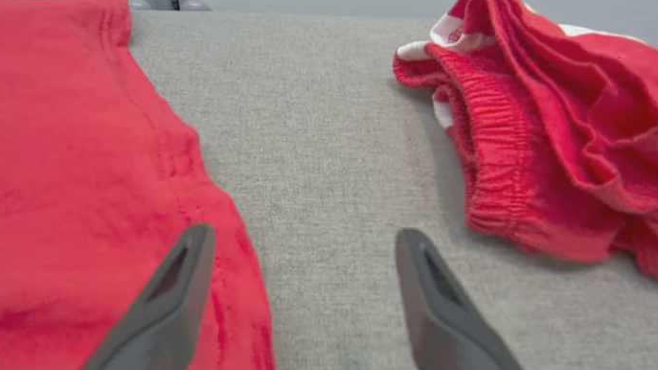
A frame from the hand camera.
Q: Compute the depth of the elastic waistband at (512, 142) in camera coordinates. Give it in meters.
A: I'd say 0.158 meters.
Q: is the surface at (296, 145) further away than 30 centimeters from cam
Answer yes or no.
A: no
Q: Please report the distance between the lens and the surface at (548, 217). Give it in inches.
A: The camera is 6.1 inches from the surface at (548, 217).
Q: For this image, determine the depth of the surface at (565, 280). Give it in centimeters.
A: Maybe 16.4 centimeters.
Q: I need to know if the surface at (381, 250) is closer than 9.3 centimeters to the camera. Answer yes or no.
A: no
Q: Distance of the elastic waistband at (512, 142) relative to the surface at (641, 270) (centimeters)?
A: Somewhere around 7.0 centimeters.
